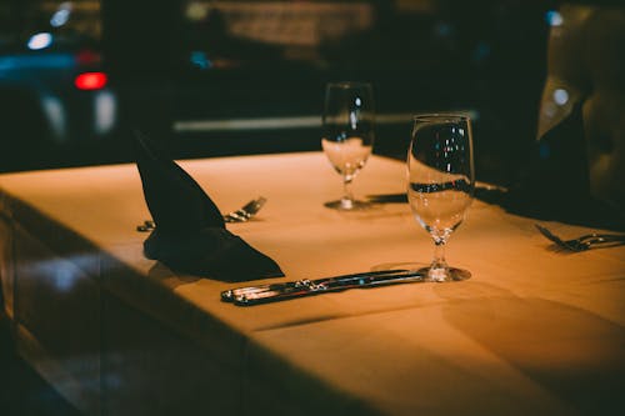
The length of the wine glass at (x=440, y=183) is about 0.17 m.
The length of the folded cloth napkin on table at (x=191, y=224) is about 0.20 m.
Side to side, the width of the wine glass at (x=440, y=183) is about 0.07 m.
Measured from the camera, the wine glass at (x=440, y=183) is 1.42 m away.
